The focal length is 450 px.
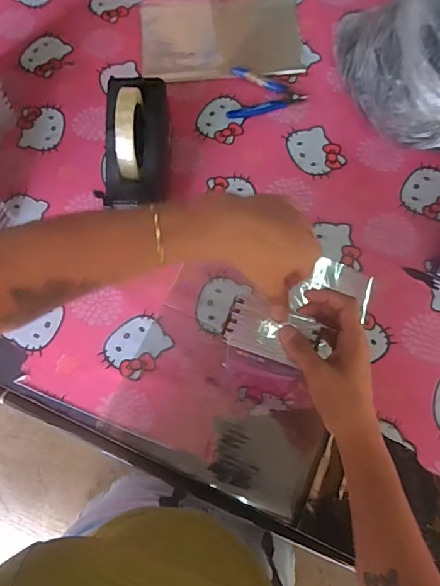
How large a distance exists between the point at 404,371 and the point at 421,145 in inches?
12.19

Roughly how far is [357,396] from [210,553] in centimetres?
18.1

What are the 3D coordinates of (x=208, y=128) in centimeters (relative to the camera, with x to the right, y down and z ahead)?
(-1.8, -24.8, 70.1)

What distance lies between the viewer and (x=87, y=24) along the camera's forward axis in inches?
31.30

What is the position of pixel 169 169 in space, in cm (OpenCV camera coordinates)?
(-7.1, -17.2, 64.2)

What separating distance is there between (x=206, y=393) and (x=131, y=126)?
0.34 meters

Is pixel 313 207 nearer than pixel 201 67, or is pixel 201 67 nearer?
pixel 313 207

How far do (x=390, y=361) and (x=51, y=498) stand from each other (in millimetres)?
1204

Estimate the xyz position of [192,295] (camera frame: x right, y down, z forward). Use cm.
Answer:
(-3.7, 0.5, 60.1)

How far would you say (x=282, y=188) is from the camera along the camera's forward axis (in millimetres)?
659

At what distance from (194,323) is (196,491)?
21.0 centimetres

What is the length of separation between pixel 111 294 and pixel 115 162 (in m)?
0.17

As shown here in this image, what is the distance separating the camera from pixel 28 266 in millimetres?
294

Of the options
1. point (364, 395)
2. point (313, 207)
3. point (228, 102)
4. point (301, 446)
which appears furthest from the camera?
point (228, 102)

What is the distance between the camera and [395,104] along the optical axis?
1.907 feet

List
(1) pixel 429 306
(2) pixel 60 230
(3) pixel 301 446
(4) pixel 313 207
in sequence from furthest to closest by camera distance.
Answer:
1. (4) pixel 313 207
2. (1) pixel 429 306
3. (3) pixel 301 446
4. (2) pixel 60 230

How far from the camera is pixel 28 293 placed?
300mm

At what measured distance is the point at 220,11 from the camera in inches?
36.36

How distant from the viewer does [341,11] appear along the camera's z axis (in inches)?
30.84

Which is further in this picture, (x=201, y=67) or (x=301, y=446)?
(x=201, y=67)

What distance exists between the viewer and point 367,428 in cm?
38.7

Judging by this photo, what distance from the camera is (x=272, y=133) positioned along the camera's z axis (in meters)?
0.70
